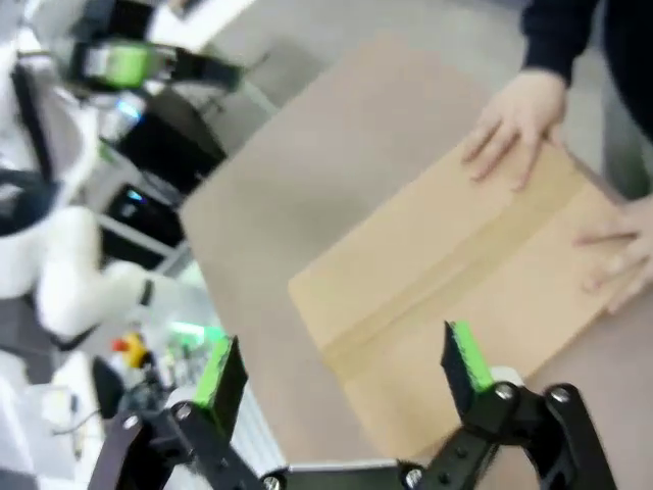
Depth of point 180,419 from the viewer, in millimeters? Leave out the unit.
96

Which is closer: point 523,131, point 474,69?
point 523,131

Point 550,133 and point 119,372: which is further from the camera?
point 119,372

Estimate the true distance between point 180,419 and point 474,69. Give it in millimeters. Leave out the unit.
1871

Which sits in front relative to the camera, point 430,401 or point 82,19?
point 82,19

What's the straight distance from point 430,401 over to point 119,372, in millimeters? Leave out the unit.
952

